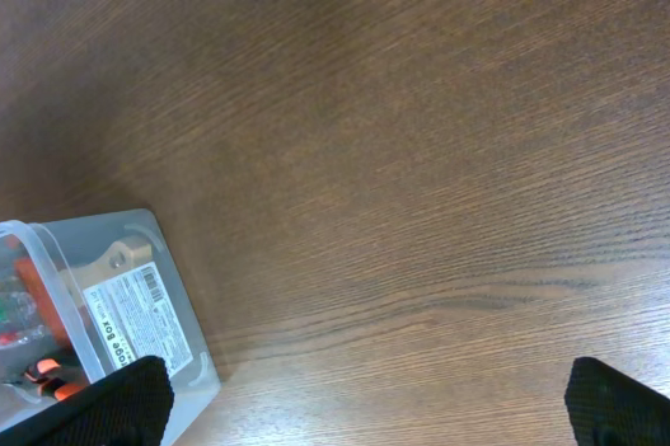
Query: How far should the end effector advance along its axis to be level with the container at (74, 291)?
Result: 13.2 centimetres
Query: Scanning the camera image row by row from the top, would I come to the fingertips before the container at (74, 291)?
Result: no
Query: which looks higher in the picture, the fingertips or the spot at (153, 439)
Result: the fingertips
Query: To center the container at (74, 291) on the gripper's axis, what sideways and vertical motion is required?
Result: left by 17.4 centimetres, then down by 6.5 centimetres
